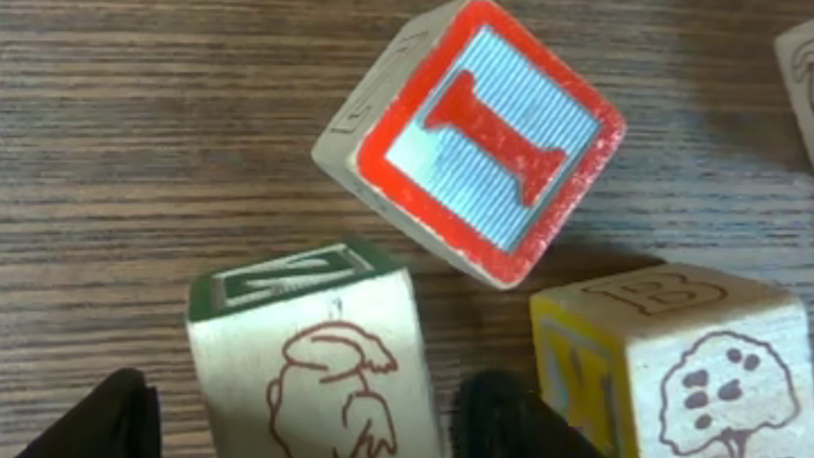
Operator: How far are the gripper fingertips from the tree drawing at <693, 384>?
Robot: The Euclidean distance from the gripper fingertips to the tree drawing at <693, 384> is 56 mm.
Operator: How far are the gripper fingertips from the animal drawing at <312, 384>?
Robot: The Euclidean distance from the gripper fingertips to the animal drawing at <312, 384> is 4 mm.
